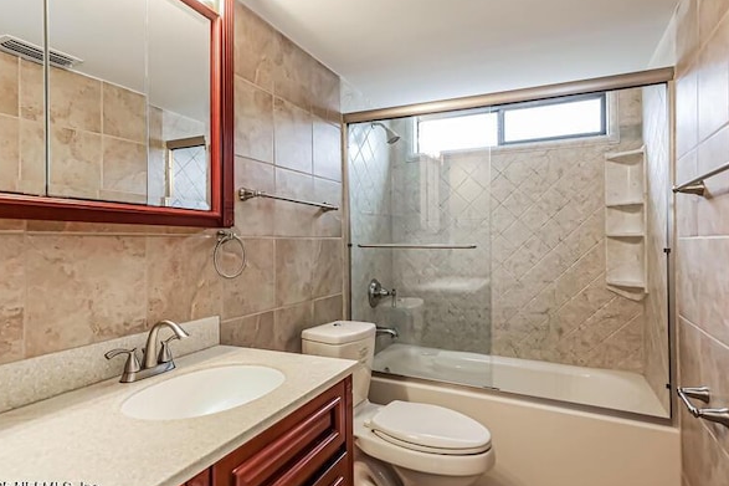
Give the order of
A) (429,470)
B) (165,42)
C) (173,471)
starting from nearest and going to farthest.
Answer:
(173,471) → (165,42) → (429,470)

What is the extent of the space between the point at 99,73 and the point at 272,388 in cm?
101

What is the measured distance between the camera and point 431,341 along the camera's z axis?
2635 mm

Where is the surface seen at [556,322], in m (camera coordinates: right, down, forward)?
(1.30, 0.54, 2.74)

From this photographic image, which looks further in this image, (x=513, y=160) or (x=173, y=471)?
(x=513, y=160)

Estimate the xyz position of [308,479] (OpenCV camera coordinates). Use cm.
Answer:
(-15, 62, 106)

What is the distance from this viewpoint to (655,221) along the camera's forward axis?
84.3 inches

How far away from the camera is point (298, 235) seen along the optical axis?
2015 mm

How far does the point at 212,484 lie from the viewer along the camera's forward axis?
0.76 meters

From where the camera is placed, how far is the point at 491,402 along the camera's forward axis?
6.78ft

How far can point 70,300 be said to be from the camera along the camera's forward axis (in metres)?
1.06

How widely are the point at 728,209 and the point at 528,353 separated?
183 centimetres

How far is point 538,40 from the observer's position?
1.98 m

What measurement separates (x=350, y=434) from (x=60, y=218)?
3.31 ft

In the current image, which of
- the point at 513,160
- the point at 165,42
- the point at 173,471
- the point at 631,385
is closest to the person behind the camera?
the point at 173,471

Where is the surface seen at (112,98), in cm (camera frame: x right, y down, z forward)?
(-71, -40, 113)

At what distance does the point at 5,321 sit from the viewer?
93 cm

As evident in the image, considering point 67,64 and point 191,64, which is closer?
point 67,64

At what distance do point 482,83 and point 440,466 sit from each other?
2125 millimetres

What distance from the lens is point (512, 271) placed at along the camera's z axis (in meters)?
2.85

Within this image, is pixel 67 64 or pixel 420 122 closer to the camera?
pixel 67 64

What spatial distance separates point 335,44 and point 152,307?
1.50 meters

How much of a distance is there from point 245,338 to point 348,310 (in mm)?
877
